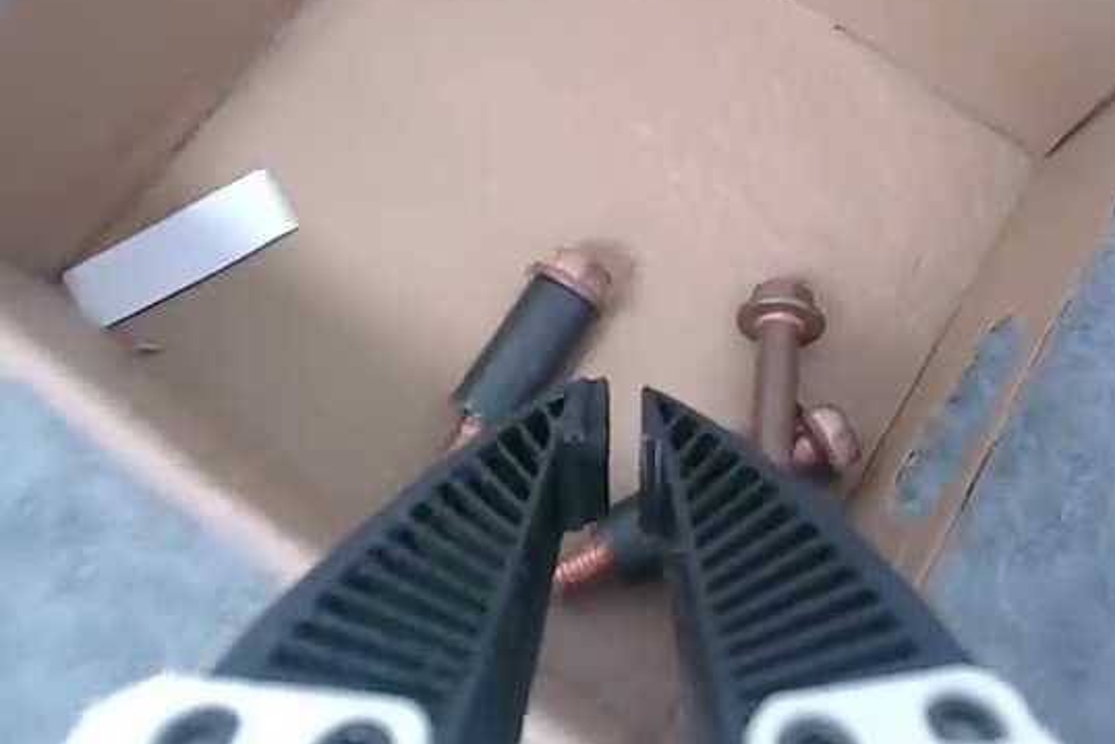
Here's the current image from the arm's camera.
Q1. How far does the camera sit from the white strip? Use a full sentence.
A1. In this image, the depth of the white strip is roughly 8.7 in.

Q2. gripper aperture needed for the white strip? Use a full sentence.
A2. To fit around the white strip, the fingers should spread 0.8 in.

